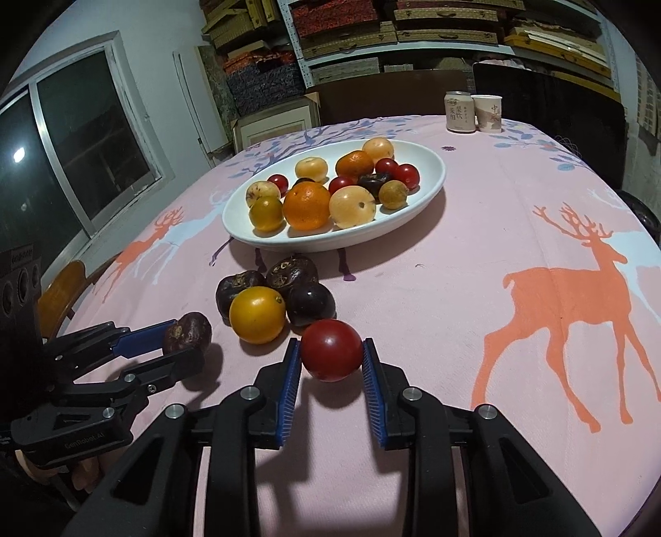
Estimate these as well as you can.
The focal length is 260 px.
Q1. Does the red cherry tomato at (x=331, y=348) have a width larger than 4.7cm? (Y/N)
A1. N

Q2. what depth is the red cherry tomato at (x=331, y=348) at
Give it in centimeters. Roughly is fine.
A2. Roughly 11cm

